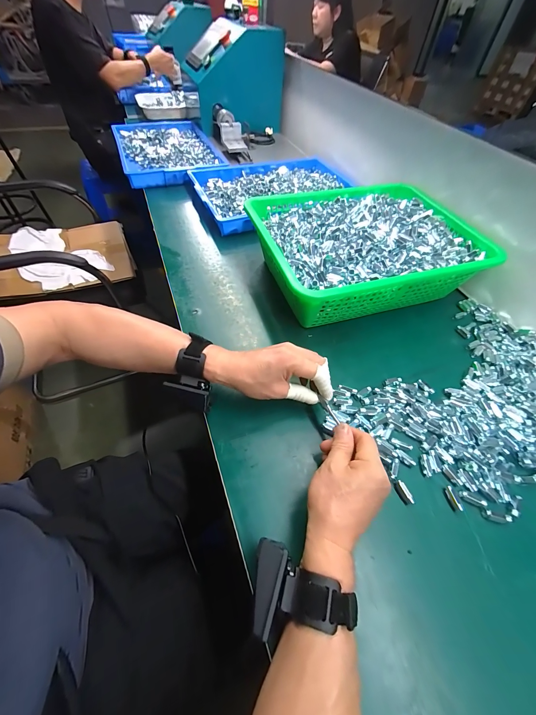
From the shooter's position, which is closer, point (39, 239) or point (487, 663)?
point (487, 663)

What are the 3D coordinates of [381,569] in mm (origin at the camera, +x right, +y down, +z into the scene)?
(123, 229, 302)

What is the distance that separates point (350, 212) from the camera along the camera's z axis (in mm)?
544

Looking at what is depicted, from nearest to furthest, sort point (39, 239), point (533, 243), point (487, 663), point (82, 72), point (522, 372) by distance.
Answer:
1. point (487, 663)
2. point (522, 372)
3. point (533, 243)
4. point (39, 239)
5. point (82, 72)

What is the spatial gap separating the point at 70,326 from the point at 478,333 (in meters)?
0.64

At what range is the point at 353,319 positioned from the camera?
517mm

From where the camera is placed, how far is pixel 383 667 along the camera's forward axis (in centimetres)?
25.6

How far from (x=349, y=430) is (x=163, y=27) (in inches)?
83.53

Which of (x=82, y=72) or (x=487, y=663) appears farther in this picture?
(x=82, y=72)

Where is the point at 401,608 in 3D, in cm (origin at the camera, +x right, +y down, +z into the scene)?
(13.5, 25.4, 28.2)

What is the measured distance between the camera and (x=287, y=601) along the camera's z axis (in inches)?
9.80

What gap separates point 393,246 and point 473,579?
47.8 centimetres

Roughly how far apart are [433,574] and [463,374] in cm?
29.0

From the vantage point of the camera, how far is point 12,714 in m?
0.21

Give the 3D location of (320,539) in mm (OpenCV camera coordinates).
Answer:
(49, 168, 258)

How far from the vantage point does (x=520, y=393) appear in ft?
1.36

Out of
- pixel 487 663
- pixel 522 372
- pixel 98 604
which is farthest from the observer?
pixel 522 372

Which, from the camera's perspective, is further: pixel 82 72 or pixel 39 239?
pixel 82 72

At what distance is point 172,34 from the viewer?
141.0 centimetres

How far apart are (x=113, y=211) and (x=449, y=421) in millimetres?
1920

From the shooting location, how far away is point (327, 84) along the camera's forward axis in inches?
31.25

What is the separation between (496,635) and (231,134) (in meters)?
1.20

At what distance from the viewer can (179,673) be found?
0.36m
